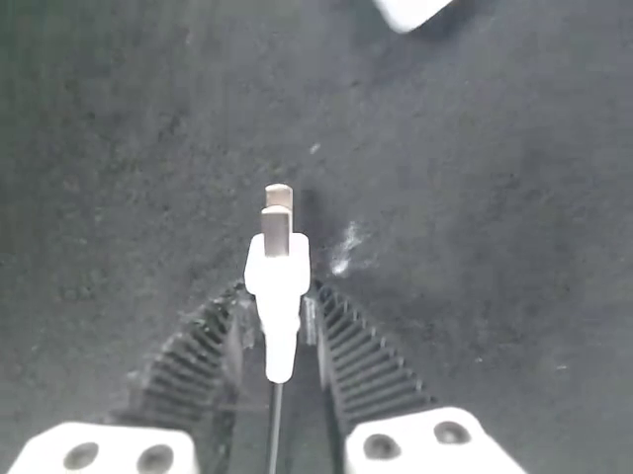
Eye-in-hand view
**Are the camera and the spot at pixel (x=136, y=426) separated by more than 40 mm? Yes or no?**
Yes

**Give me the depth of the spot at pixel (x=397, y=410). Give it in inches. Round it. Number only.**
3

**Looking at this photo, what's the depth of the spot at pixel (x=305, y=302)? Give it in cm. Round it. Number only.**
12

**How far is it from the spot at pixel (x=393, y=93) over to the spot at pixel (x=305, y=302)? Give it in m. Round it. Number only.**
0.06

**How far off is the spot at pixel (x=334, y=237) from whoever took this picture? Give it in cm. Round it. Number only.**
13

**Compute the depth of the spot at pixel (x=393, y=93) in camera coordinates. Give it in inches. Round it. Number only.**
5

